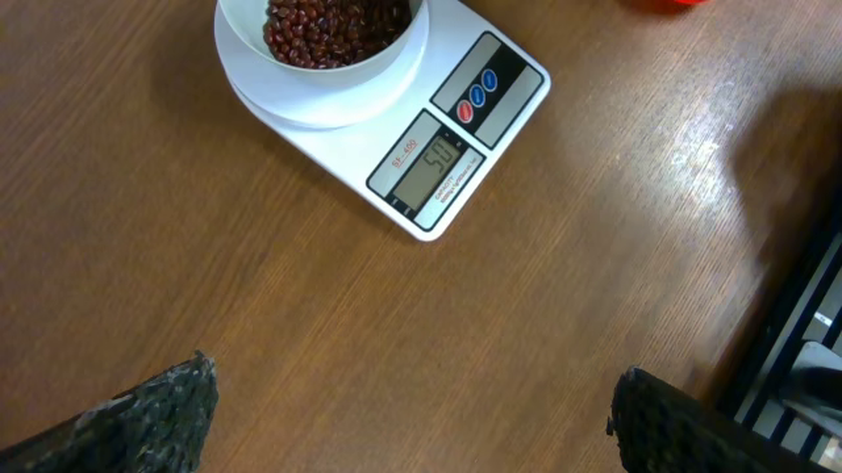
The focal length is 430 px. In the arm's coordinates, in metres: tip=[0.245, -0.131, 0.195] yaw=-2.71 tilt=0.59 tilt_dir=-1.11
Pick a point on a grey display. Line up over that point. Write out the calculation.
Grey display: pixel (428, 171)
Where the gripper would land: (425, 324)
Gap right in the picture: about 0.001 m
Gap up in the picture: about 0.104 m
Picture right, in the arm's axes = (cos(yaw), sin(yaw)) = (cos(-2.71), sin(-2.71)) = (-0.908, -0.418)
Picture up, in the arm's axes = (-sin(yaw), cos(yaw)) = (0.418, -0.908)
Move = gap right * picture right + gap up * picture up = 0.001 * (-0.908, -0.418) + 0.104 * (0.418, -0.908) = (0.043, -0.095) m
Goal = tip + move = (0.245, -0.131) + (0.043, -0.095) = (0.288, -0.226) m
Length of the move = sqrt(0.043^2 + (-0.095)^2) = 0.104 m
Lined up to begin with (within 0.02 m)? 0.104 >= 0.02, so no
